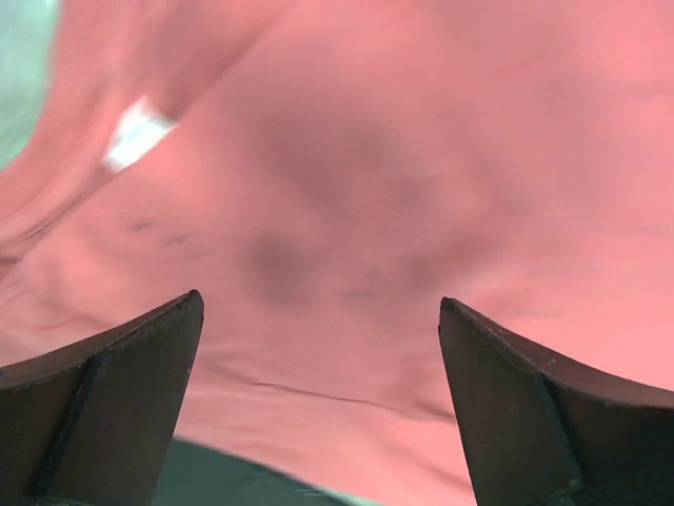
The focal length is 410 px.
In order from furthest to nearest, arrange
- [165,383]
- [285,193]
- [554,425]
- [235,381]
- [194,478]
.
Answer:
[194,478] > [235,381] > [285,193] > [165,383] > [554,425]

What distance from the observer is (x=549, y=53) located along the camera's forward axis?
0.540ft

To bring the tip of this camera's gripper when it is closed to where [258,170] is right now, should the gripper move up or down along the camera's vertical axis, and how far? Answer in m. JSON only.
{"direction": "up", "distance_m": 0.054}

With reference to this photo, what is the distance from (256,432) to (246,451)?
0.84 inches

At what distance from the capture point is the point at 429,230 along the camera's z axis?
202mm

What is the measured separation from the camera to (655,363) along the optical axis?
0.275m

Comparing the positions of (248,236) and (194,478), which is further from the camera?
(194,478)

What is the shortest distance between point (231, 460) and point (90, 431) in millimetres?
219

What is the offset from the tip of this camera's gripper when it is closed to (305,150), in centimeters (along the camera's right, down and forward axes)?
(-0.7, -6.2, 2.5)

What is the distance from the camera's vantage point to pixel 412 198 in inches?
7.56

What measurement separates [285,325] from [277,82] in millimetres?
123

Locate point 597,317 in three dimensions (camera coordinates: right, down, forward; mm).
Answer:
(158, 38, 247)

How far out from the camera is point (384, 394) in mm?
261

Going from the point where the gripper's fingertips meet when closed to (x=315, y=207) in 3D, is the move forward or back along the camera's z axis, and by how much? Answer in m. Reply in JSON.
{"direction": "forward", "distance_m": 0.040}

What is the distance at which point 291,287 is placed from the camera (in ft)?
0.691

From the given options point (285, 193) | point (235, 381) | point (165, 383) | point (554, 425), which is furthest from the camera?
point (235, 381)

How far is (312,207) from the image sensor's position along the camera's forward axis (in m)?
0.189

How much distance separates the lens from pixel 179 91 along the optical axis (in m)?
0.157

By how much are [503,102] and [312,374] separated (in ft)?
0.576

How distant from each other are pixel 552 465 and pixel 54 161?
194mm

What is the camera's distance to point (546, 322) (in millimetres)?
244

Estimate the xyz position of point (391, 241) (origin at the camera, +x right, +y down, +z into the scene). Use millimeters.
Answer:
(27, -7, 203)

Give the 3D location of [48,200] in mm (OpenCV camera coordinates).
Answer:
(-122, -23, 174)

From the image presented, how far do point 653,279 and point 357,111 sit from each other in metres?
0.201

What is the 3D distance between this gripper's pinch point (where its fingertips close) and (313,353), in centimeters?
9.6

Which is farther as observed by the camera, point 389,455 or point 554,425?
point 389,455

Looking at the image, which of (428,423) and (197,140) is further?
(428,423)
